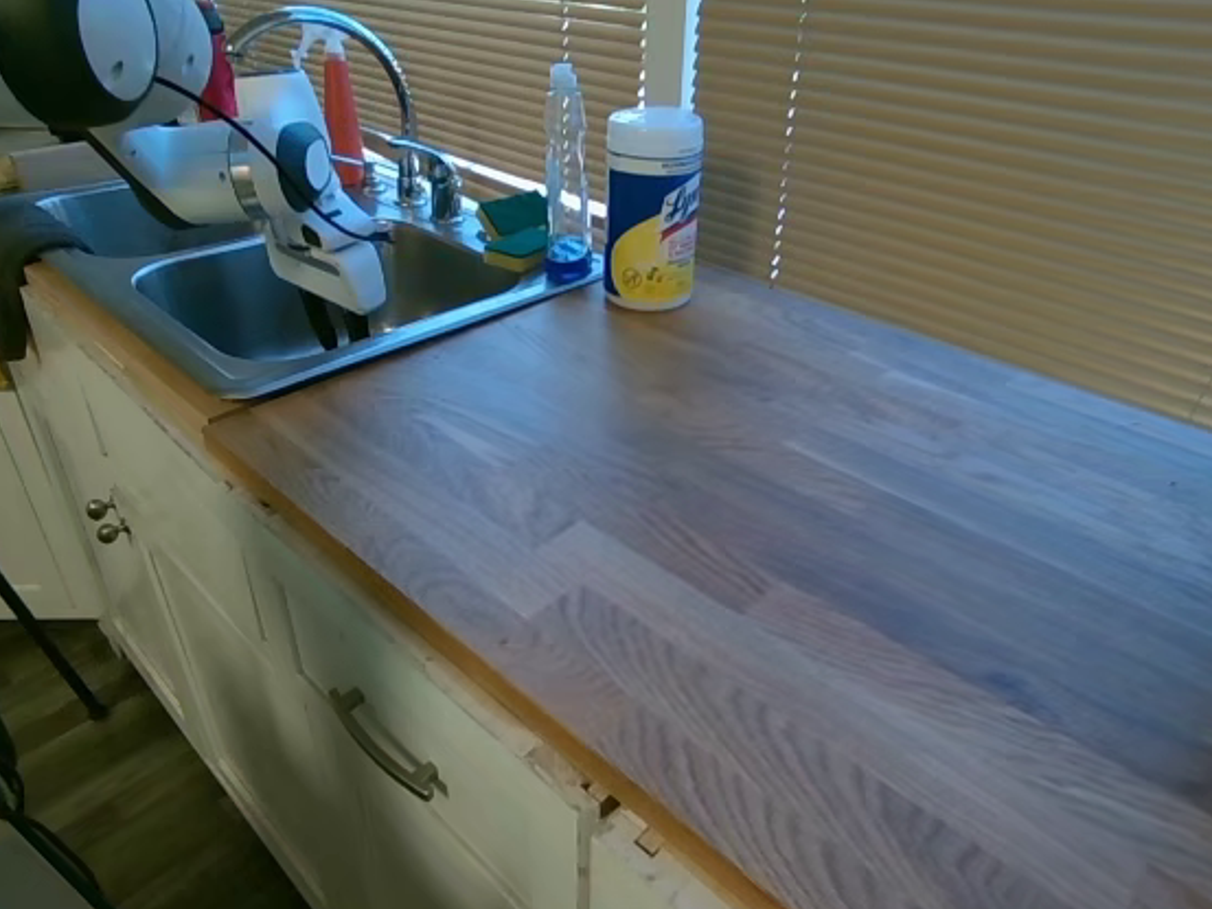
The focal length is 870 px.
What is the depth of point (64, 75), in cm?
43.9
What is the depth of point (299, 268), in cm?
102.7
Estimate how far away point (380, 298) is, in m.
0.975
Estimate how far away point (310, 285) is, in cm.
102.8
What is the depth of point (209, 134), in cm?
82.8
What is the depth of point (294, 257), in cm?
102.4
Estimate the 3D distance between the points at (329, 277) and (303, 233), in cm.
6.1
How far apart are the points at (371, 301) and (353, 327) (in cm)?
7.2
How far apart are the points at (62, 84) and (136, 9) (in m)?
0.058
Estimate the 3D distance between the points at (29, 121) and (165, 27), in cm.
15.2
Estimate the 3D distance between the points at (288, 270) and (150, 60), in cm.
58.7
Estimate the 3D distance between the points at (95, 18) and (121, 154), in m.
0.347
